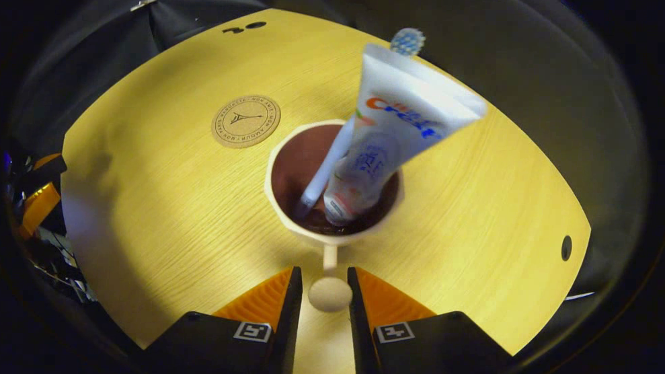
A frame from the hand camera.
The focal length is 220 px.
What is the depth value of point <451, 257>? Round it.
19 cm

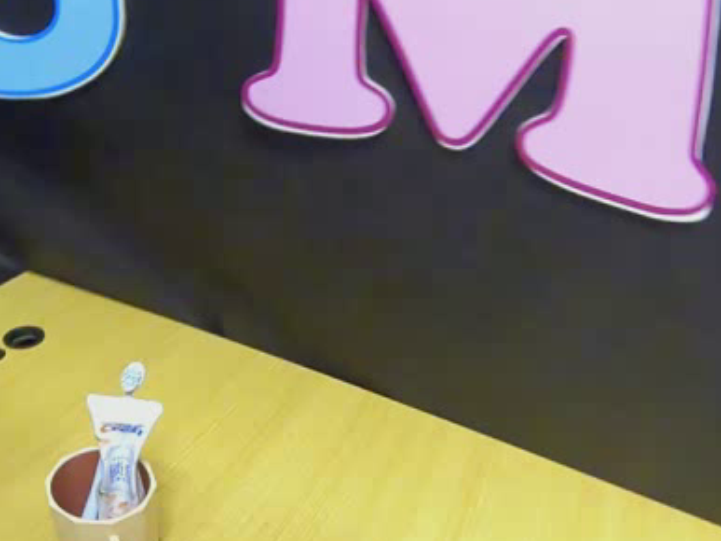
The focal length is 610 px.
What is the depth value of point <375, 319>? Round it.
58 cm

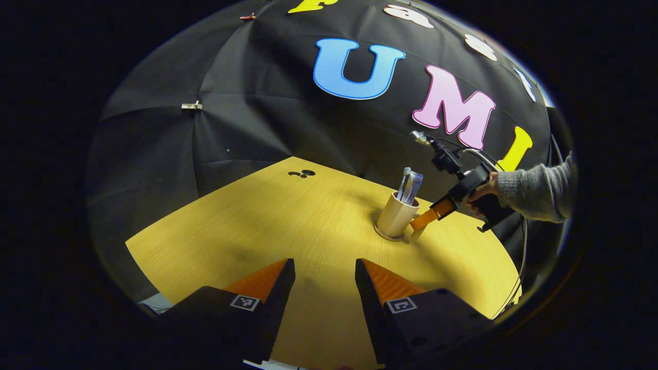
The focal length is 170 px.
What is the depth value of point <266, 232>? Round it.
29 cm

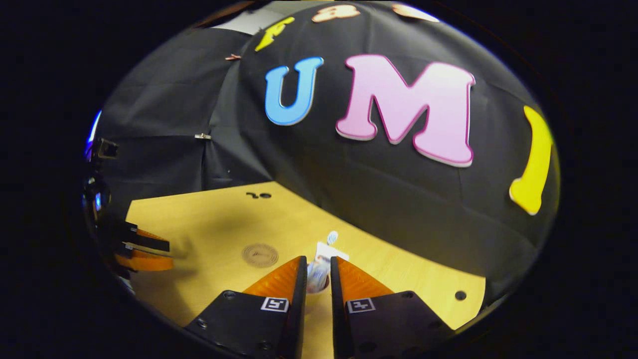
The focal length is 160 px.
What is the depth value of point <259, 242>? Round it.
38 cm

